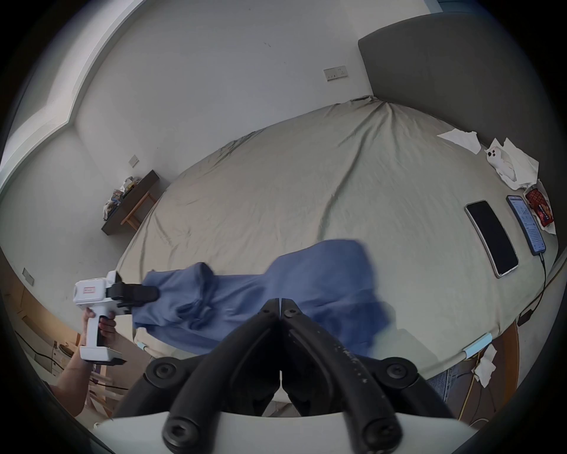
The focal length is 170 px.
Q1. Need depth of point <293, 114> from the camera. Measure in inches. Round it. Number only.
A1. 45

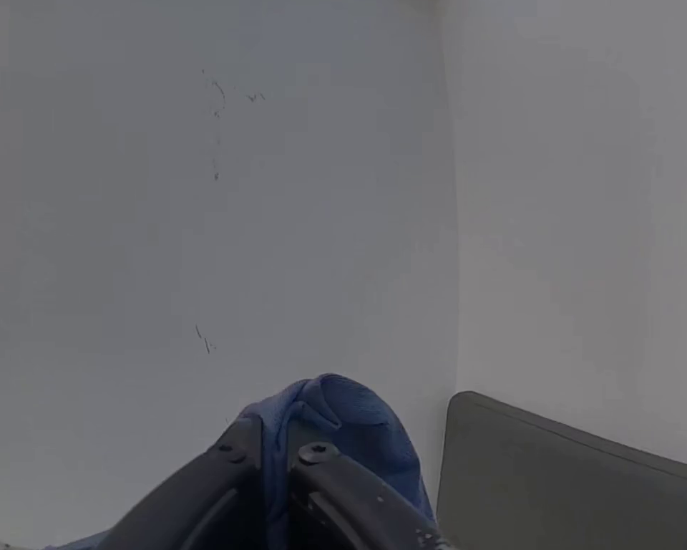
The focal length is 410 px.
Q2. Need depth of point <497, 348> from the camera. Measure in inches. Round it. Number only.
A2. 38

